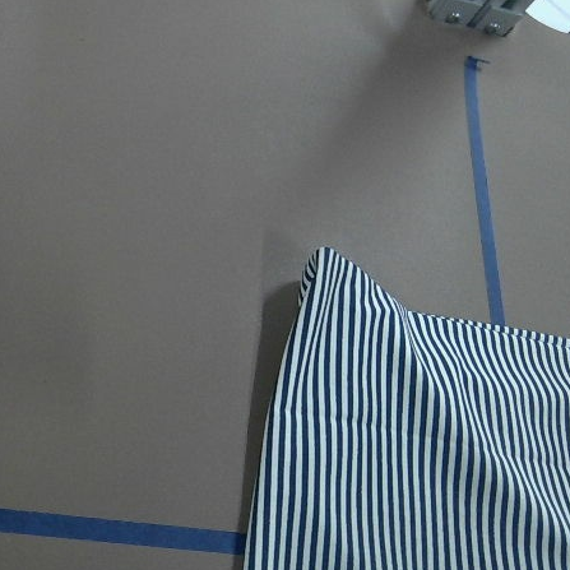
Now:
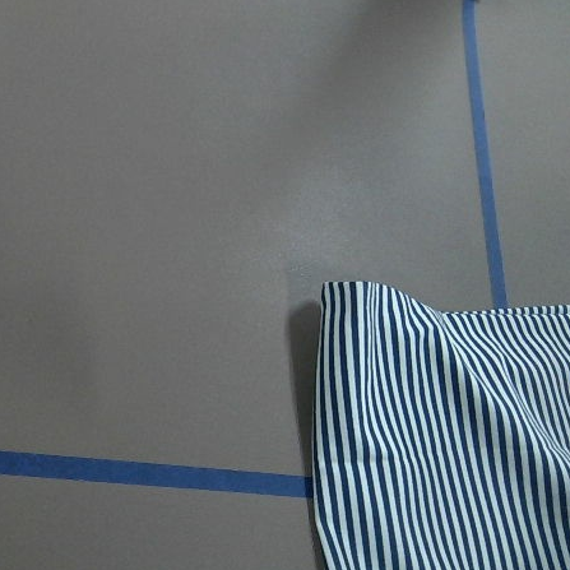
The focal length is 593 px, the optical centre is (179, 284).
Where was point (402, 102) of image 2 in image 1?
[406, 168]
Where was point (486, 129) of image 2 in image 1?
[489, 194]
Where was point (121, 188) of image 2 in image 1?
[134, 253]
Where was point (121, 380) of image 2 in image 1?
[131, 441]
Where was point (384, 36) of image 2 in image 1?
[388, 105]
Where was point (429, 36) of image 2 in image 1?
[432, 104]
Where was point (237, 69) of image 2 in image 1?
[246, 139]
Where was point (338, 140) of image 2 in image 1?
[343, 206]
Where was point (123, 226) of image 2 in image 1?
[135, 290]
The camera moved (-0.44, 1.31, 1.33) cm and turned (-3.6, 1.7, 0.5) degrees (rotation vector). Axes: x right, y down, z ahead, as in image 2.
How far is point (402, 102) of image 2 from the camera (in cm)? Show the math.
Match in image 1: (406, 168)
Lens distortion: small
Corrected for the turn = (406, 168) rotated by (3.6, -1.7, -0.5) degrees = (388, 128)
Shift in y = 128 − 102 = 26 px
Pixels from centre = 128 − 284 = -156 px
Depth = (focal length × move down − pixels from centre × move ahead) / shift = (593 × 1.31 − (-156) × 1.33) / 26 = (776.83 − (-207.48)) / 26 = 984.31 / 26 = 37.9 cm
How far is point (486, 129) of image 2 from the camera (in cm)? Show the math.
Match in image 1: (489, 194)
Lens distortion: small
Corrected for the turn = (489, 194) rotated by (3.6, -1.7, -0.5) degrees = (469, 154)
Shift in y = 154 − 129 = 25 px
Pixels from centre = 154 − 284 = -130 px
Depth = (focal length × move down − pixels from centre × move ahead) / shift = (593 × 1.31 − (-130) × 1.33) / 25 = (776.83 − (-172.9)) / 25 = 949.73 / 25 = 38.0 cm
